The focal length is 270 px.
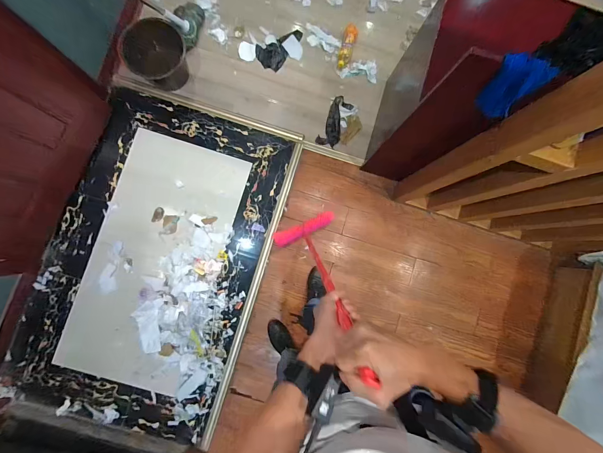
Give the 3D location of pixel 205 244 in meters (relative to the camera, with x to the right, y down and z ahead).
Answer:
(-0.471, 0.090, 1.323)

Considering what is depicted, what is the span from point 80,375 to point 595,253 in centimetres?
238.8

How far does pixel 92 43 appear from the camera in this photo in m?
1.221

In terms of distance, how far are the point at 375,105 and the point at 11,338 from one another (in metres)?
2.006

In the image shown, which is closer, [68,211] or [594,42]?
[594,42]

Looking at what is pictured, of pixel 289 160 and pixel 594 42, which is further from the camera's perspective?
pixel 289 160

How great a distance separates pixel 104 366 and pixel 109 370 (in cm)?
3.1

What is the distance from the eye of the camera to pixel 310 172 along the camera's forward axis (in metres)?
1.390

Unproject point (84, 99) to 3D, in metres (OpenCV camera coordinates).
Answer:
(-1.003, -0.585, 1.253)

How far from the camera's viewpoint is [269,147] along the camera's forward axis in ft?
4.578

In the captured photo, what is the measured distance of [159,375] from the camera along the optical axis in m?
1.268

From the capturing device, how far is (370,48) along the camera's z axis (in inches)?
58.89

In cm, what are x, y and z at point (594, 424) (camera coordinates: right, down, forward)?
(113.9, 76.9, 105.1)

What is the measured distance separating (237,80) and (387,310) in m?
1.414

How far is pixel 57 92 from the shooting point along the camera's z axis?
1.155 metres

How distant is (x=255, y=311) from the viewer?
134.2 cm

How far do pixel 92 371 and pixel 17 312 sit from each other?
16.19 inches

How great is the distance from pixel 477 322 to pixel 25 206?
7.091ft

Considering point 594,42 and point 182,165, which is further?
point 182,165

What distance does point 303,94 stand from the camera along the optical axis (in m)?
1.426

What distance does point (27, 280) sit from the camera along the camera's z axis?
3.907 ft
